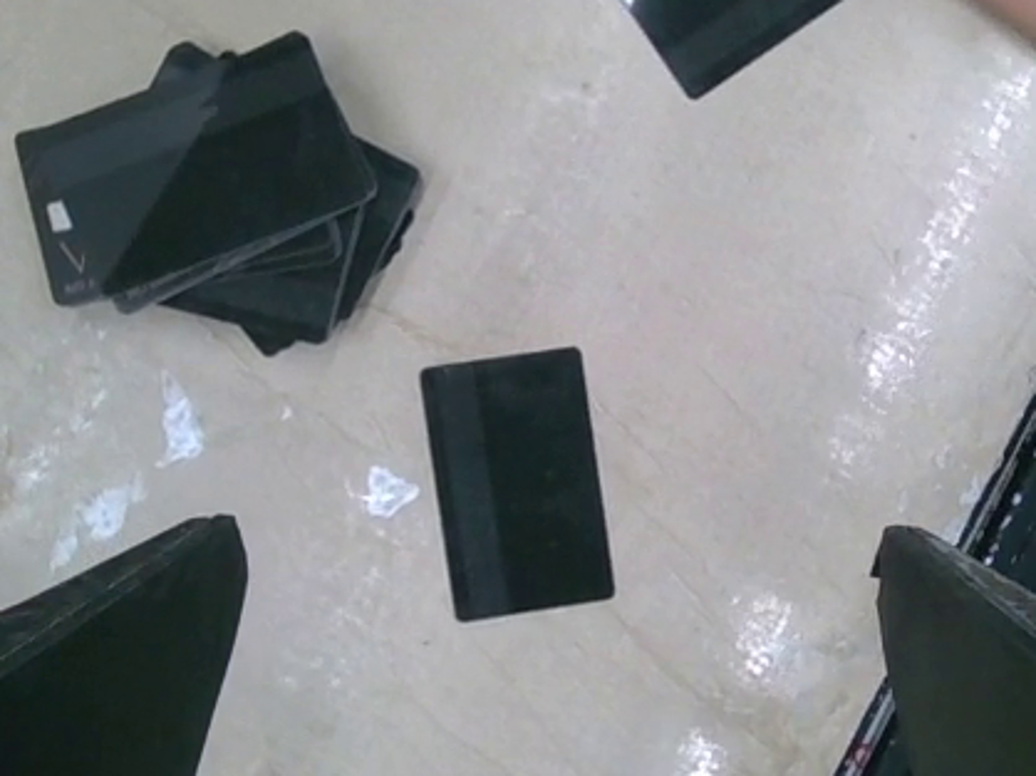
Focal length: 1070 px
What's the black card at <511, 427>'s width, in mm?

Probably around 52 millimetres.

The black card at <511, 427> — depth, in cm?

Depth: 35 centimetres.

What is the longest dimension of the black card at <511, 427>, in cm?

close to 8 centimetres

